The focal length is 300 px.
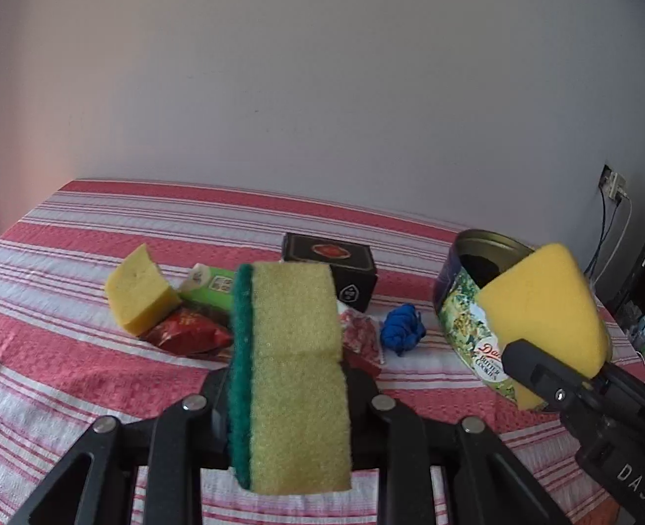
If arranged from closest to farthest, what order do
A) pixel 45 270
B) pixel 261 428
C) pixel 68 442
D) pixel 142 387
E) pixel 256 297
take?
pixel 261 428 < pixel 256 297 < pixel 68 442 < pixel 142 387 < pixel 45 270

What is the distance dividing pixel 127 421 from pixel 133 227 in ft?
0.855

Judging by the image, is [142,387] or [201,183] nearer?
[142,387]

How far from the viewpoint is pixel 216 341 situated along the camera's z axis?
0.607 feet

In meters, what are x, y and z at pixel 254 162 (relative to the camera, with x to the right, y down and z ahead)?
(-0.104, -0.158, 0.448)

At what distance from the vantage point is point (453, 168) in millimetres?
484

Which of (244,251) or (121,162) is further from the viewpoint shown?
(121,162)

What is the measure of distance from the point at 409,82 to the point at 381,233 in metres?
0.244

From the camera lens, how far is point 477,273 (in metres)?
0.346

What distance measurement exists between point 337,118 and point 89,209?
395 mm

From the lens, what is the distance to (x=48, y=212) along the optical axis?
305 mm

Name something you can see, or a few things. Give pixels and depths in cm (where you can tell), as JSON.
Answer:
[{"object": "blue wad", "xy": [403, 327], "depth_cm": 24.4}, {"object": "round cookie tin", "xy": [465, 313], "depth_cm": 25.9}, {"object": "green packet", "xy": [211, 285], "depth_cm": 22.6}, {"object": "red wrapper", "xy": [189, 335], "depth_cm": 18.0}, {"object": "red-and-white packet", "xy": [364, 337], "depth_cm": 24.0}, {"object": "black box", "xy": [336, 267]}]

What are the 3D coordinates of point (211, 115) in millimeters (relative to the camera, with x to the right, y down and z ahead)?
(-162, -224, 393)

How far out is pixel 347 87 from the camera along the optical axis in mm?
393

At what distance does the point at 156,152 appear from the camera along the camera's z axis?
410 mm

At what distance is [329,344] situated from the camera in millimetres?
73

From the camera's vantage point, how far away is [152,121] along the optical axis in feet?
1.247

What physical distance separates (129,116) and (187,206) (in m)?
0.193
